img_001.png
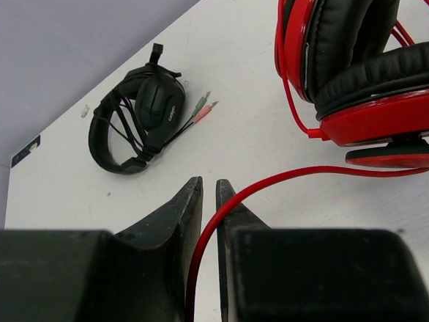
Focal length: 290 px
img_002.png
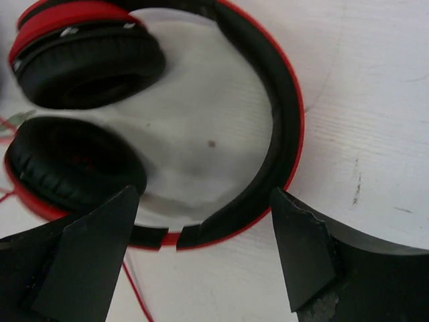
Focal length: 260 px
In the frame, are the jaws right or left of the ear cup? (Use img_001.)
left
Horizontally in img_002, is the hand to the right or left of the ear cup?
right
